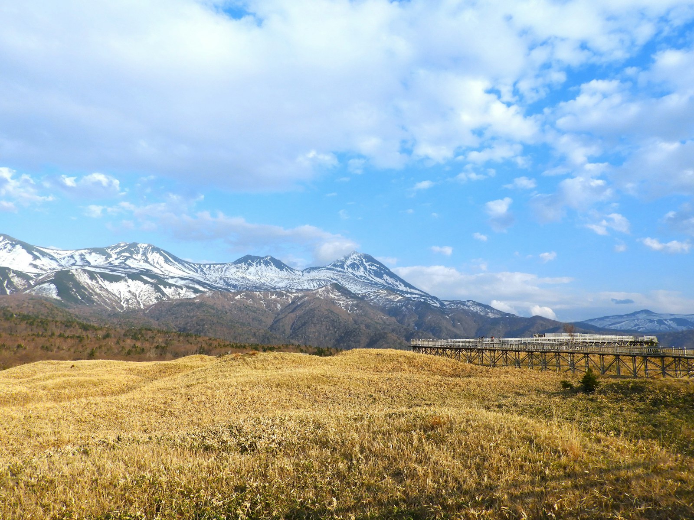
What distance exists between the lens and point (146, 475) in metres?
10.1

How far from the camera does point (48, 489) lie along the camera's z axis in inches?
378

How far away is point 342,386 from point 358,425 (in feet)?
67.8

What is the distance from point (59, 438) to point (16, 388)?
2283 cm

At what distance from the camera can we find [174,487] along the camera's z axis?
962 centimetres

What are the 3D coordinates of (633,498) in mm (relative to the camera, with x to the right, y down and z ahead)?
(6112, 5111, 7992)

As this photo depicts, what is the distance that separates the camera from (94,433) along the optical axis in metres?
20.1

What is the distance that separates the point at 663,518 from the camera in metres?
7.39

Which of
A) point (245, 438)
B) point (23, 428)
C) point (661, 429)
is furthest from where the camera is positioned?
point (23, 428)

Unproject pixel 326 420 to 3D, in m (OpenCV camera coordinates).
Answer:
(-0.92, 7.32, 17.09)

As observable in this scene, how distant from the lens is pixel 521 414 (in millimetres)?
20828

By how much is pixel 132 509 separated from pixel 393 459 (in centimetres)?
682

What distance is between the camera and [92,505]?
8.81m

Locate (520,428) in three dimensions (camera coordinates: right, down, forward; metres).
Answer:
(6.05, 5.89, 13.07)

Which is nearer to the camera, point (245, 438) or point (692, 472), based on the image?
point (692, 472)

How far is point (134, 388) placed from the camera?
3844cm

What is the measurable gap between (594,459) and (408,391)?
76.5ft

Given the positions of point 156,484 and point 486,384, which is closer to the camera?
point 156,484

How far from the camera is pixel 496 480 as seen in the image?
934 cm

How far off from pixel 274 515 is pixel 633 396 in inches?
1097

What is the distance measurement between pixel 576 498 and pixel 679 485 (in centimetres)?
254

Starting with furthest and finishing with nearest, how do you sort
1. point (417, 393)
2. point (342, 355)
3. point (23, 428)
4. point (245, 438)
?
point (342, 355) → point (417, 393) → point (23, 428) → point (245, 438)

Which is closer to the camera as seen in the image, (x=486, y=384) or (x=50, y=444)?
(x=50, y=444)
